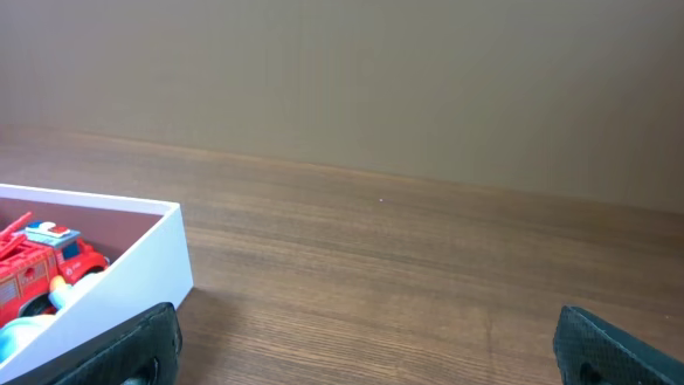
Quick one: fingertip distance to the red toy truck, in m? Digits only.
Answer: 0.315
